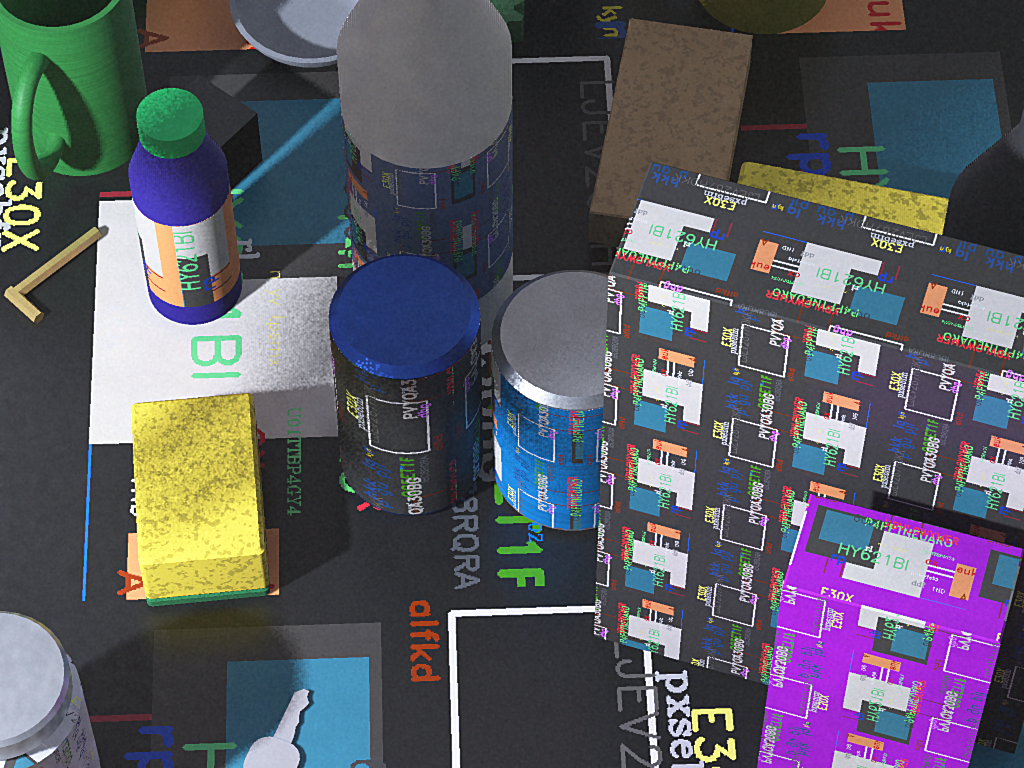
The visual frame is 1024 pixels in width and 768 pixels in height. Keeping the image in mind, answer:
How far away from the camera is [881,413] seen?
47.71 inches

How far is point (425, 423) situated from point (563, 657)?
12.5 centimetres

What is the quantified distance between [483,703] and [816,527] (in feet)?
0.78

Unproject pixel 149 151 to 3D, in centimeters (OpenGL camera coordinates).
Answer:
(-16.3, 10.4, -142.7)

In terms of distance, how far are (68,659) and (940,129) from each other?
0.53 m

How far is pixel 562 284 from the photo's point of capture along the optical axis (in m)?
1.40

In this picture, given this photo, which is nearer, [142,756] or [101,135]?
[142,756]

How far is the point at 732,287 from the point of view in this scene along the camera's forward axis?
46.80 inches

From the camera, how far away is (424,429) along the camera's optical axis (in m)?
1.40

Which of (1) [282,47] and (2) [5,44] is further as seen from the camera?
(1) [282,47]

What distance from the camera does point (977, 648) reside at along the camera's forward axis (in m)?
1.21

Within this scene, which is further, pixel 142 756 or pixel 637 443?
pixel 142 756

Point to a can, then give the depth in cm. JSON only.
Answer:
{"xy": [408, 383], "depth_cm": 136.7}

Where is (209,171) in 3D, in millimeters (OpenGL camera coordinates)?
(-137, 96, -1443)

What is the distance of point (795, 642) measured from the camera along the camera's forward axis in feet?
4.10

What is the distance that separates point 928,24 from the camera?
162.4 centimetres

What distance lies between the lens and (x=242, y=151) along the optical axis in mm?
1554

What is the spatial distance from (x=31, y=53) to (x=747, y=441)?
0.43 meters
